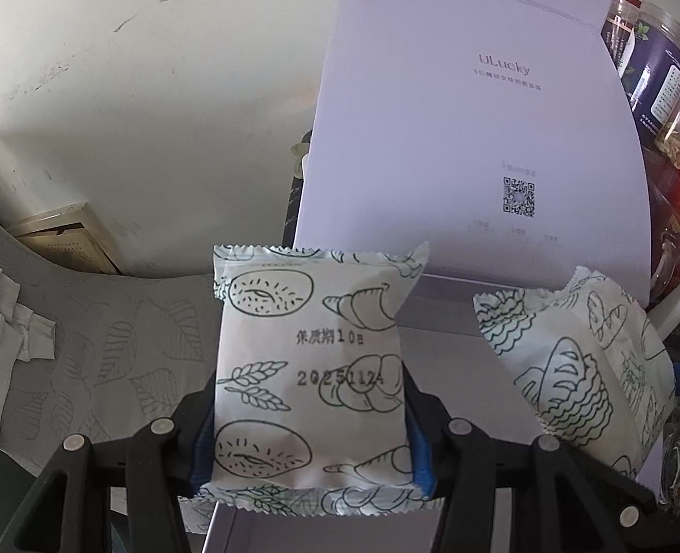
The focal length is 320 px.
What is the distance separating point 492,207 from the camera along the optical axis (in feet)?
0.472

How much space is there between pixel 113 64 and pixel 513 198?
460 millimetres

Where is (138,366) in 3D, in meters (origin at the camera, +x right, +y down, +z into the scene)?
(-0.356, 0.161, 0.465)

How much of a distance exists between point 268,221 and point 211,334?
0.721 feet

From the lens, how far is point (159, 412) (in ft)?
1.388

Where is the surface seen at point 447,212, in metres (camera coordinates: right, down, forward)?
(0.053, -0.031, 0.147)

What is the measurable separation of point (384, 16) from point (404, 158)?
112mm

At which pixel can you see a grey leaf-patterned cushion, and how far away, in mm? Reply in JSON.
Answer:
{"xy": [80, 350], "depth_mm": 444}

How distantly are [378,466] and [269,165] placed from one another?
0.417 meters

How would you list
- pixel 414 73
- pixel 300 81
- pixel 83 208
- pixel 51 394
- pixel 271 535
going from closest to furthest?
1. pixel 271 535
2. pixel 414 73
3. pixel 300 81
4. pixel 51 394
5. pixel 83 208

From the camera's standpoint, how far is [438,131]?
0.487 ft

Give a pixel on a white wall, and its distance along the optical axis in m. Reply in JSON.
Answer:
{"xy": [142, 77], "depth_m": 0.286}

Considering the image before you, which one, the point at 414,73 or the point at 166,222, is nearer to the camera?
the point at 414,73

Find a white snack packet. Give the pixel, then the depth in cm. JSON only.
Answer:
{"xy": [312, 371], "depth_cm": 8.1}

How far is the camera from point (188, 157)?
1.313 ft

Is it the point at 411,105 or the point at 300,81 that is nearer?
the point at 411,105

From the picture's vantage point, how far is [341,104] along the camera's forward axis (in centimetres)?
15.6

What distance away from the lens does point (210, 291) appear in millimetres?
568

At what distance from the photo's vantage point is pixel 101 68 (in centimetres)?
25.9

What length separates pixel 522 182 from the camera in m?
0.142
